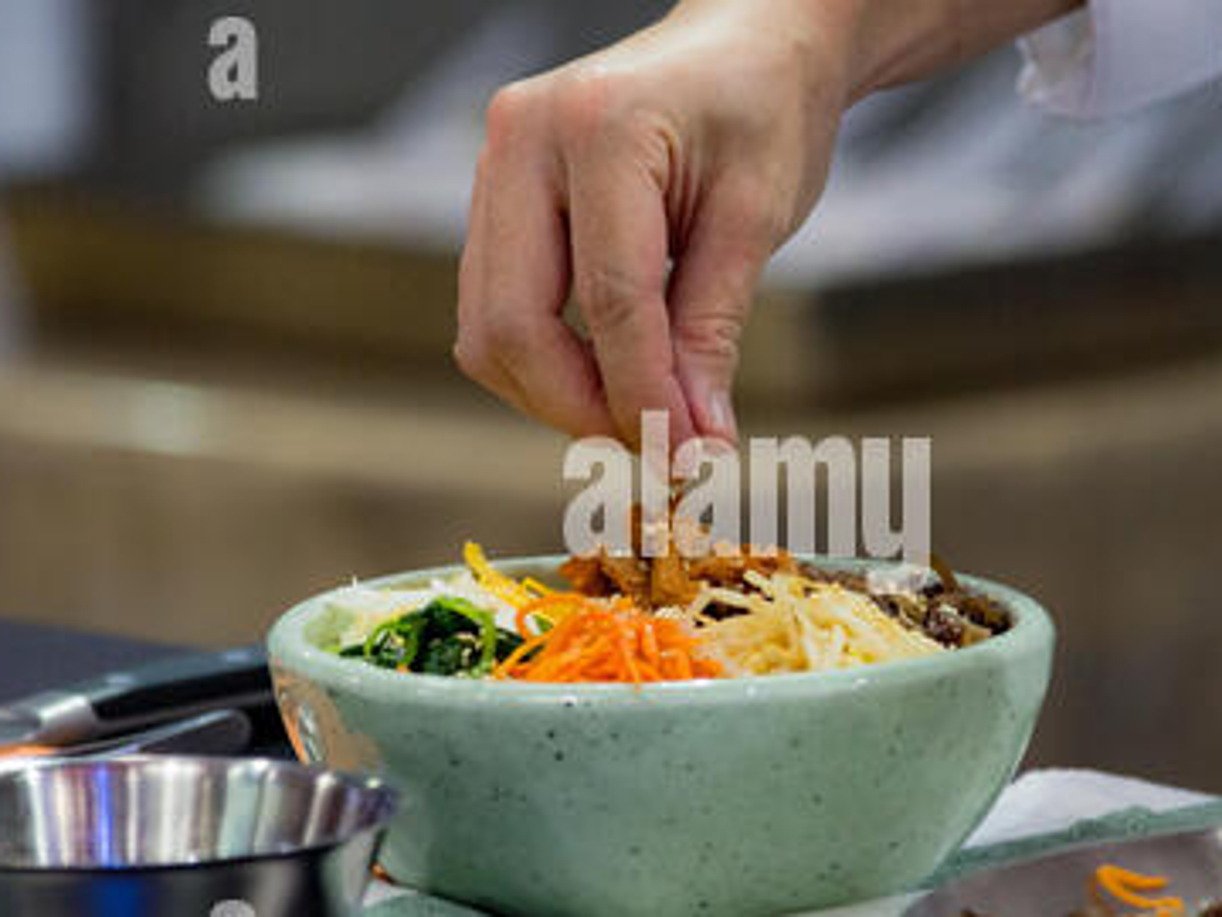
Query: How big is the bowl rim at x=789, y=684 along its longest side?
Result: Approximately 0.194 metres.
